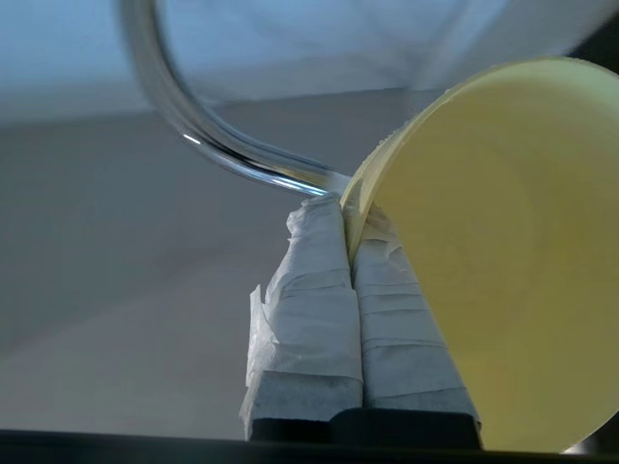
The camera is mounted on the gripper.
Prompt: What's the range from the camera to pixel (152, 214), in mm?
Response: 554 mm, roughly.

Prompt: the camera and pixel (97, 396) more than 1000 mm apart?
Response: No.

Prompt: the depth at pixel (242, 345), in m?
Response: Its depth is about 0.542 m.

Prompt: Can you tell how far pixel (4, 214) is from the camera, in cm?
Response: Depth: 53.5 cm.

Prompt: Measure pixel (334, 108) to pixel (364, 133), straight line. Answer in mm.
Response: My estimate is 56 mm.

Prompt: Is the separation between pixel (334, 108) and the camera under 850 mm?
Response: Yes.

